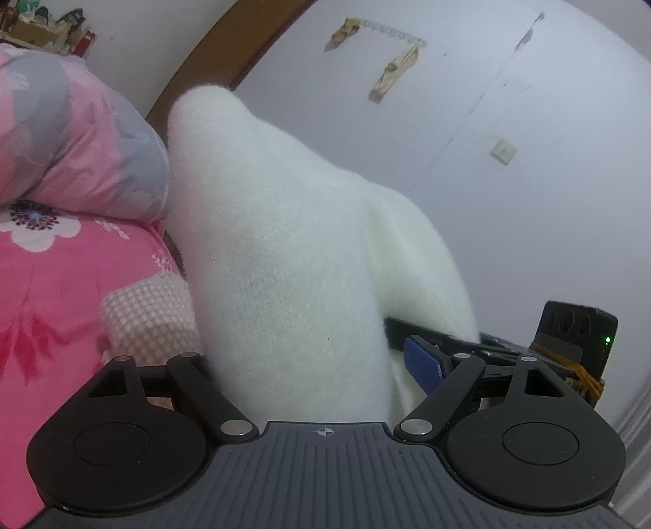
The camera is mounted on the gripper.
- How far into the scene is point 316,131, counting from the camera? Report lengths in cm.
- about 127.7 cm
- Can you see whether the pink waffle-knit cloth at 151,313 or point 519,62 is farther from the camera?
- point 519,62
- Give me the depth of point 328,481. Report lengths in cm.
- about 4.6 cm
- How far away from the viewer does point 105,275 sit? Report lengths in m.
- about 0.415 m
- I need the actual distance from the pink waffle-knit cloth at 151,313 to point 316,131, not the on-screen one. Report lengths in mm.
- about 1192 mm
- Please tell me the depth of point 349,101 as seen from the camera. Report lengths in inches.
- about 48.3 in
